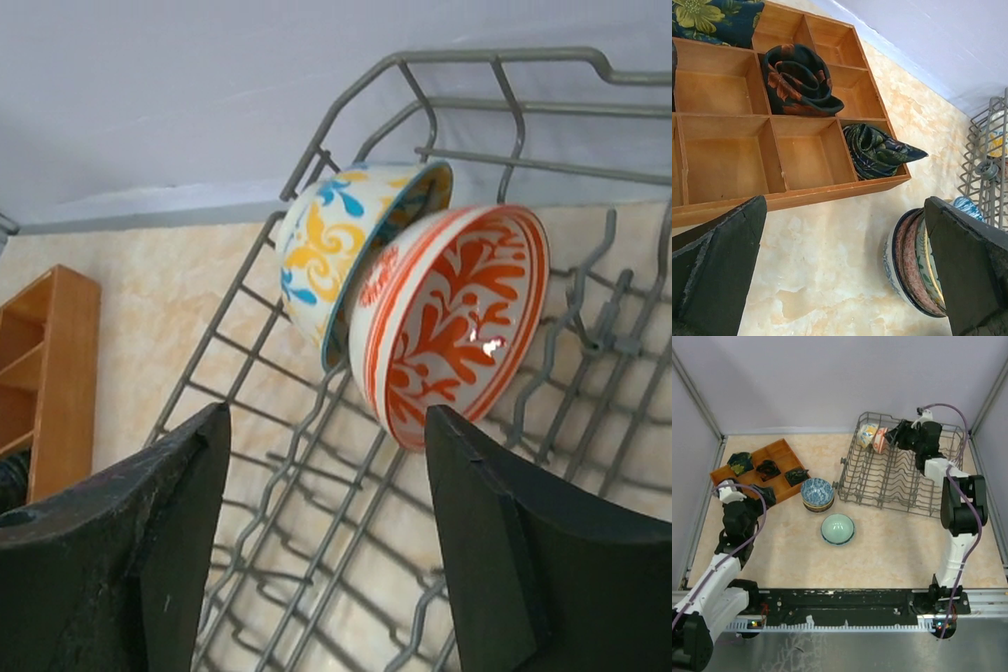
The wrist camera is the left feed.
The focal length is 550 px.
**Question:** What distance is the swirl bowl at pixel x=329, y=246 from the robot's fingertips (mm)? No need to be exact.
**Answer:** Around 106 millimetres

**Question:** Which way must you shift to be aligned with the frond bowl at pixel x=455, y=315: left or right?
**Answer:** Right

**Question:** How far to go forward till I'm level with the frond bowl at pixel x=455, y=315 (mm)? No need to be exact.
**Answer:** Around 114 millimetres

